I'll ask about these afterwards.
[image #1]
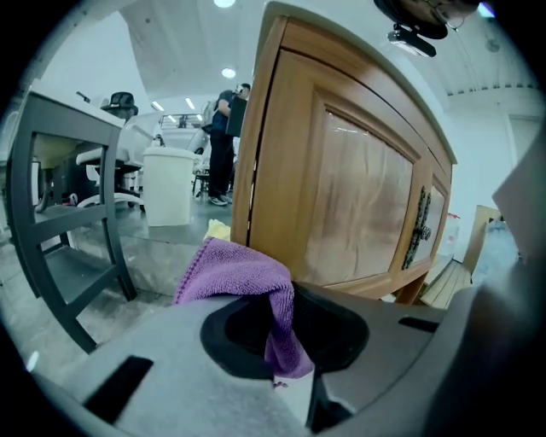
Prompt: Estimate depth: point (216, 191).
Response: 59.4 inches.

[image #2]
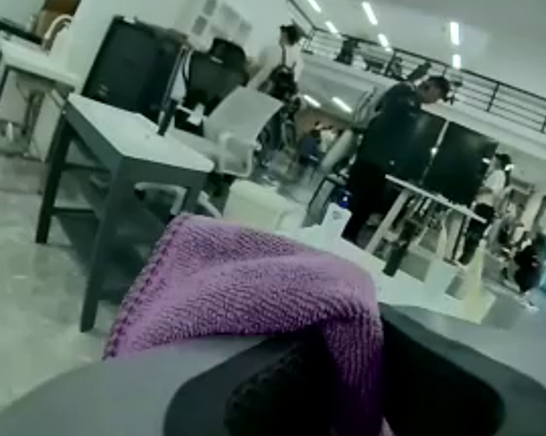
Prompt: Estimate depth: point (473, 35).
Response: 204.0 inches.

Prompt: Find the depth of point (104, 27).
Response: 91.7 inches.

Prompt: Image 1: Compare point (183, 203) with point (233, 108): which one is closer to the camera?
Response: Point (183, 203).

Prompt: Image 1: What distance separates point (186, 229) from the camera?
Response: 23.3 inches.

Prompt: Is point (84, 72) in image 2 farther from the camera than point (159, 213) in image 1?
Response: Yes.

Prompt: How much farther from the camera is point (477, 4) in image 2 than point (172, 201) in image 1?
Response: 166.5 inches.

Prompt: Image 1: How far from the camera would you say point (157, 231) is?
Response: 19.3 inches.

